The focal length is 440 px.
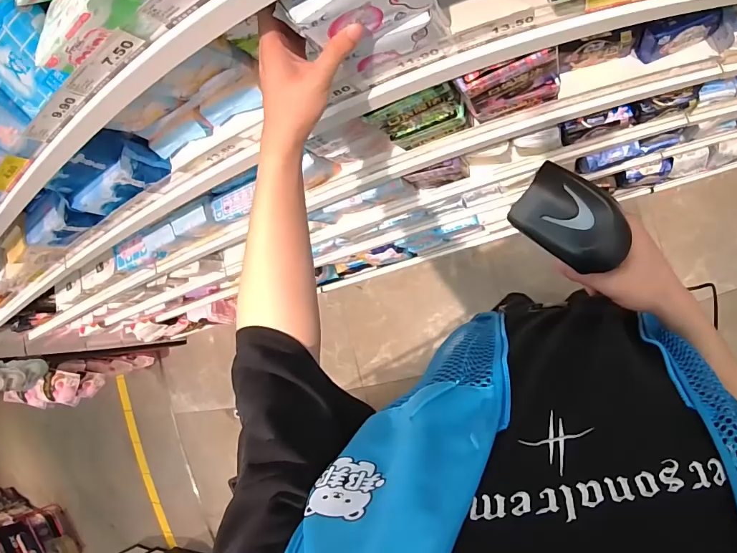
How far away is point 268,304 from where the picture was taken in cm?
40.0

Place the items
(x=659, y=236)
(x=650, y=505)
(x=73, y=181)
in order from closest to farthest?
(x=650, y=505), (x=73, y=181), (x=659, y=236)

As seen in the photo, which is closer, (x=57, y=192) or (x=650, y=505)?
(x=650, y=505)

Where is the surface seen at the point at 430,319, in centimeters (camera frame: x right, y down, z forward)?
(22.8, 15.8, 161.7)

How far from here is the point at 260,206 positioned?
392 millimetres

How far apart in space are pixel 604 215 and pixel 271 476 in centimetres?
31.3

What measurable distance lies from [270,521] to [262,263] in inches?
8.97

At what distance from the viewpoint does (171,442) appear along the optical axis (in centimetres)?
240.3

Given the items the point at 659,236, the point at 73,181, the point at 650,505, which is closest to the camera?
the point at 650,505

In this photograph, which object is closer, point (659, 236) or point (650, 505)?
point (650, 505)

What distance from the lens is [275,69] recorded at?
13.41 inches

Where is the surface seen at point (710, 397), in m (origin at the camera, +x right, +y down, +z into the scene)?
(0.228, 0.084, 0.225)

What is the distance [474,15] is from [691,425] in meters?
0.436

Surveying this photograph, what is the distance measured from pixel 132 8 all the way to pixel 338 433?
367 millimetres

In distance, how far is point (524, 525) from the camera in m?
0.191

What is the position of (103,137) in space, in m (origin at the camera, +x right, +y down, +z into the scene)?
(-0.324, -0.163, 0.446)

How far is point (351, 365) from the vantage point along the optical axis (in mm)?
1719

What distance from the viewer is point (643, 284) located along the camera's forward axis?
0.319 meters

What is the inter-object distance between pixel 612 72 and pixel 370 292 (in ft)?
4.130

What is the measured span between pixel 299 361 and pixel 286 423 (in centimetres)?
8.6

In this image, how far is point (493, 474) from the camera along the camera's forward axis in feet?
0.768

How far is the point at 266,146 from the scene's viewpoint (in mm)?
377
